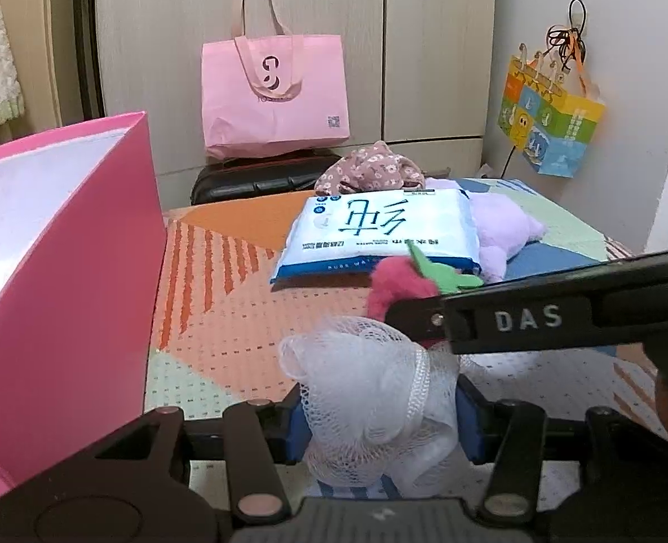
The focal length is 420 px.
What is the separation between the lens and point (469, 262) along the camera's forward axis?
234 mm

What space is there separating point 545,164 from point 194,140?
2.644 ft

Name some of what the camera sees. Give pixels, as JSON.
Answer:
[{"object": "white mesh bath puff", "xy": [376, 394]}]

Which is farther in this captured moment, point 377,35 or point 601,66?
point 377,35

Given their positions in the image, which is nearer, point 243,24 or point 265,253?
point 265,253

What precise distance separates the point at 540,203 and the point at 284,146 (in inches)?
24.01

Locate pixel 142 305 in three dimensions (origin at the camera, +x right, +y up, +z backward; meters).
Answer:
(-0.113, -0.019, -0.229)

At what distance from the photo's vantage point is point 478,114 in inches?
45.02

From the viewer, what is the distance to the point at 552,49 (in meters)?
0.764

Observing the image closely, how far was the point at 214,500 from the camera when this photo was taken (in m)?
0.147

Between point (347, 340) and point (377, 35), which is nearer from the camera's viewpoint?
point (347, 340)

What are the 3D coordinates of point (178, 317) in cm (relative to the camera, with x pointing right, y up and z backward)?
(-9.8, -2.8, -25.1)

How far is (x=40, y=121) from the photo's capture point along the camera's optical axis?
2.858 feet

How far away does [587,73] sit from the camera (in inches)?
28.80

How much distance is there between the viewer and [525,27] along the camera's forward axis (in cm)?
90.3

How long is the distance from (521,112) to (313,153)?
1.616 feet

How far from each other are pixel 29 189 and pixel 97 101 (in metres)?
0.767

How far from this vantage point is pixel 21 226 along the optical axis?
29.3 centimetres
